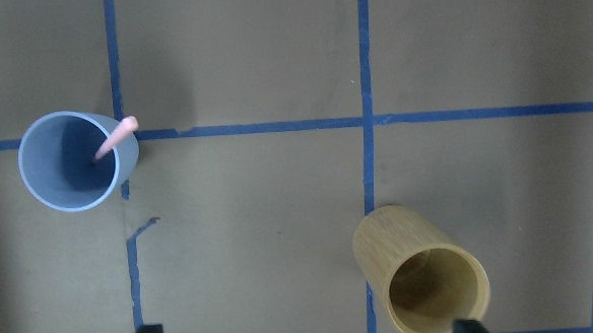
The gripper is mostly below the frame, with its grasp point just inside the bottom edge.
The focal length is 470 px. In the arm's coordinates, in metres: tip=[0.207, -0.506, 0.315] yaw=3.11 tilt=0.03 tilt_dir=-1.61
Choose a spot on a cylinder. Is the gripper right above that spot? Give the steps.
Cylinder: pixel (426, 282)
Where the gripper would land: (283, 192)
Gap right in the image ≈ 0.134 m
Gap up in the image ≈ -0.083 m
Image right, in the arm's axes = (cos(yaw), sin(yaw)) = (cos(3.11), sin(3.11)) = (-1.000, 0.032)
Image up, in the arm's axes = (-sin(yaw), cos(yaw)) = (-0.032, -1.000)
Move = gap right × image right + gap up × image up = 0.134 × (-1.000, 0.032) + (-0.083) × (-0.032, -1.000) = (-0.131, 0.087) m
New position = tip + move = (0.207, -0.506) + (-0.131, 0.087) = (0.076, -0.419) m
Distance to move = √((-0.131)² + 0.087²) = 0.157 m
Lined up (within 0.02 m)? 0.157 ≥ 0.02, so no
